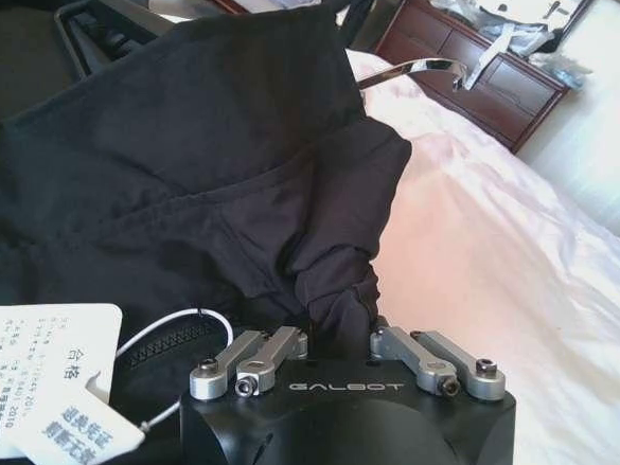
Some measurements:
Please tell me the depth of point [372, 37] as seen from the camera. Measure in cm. Roughly 280.4 centimeters
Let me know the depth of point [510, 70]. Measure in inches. Roughly 96.3 inches
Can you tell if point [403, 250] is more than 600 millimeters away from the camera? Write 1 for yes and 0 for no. 0
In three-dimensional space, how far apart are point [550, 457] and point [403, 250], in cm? Roughly 21.2 centimeters
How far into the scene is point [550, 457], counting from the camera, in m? Roughly 0.294 meters
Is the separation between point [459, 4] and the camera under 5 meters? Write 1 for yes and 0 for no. 1
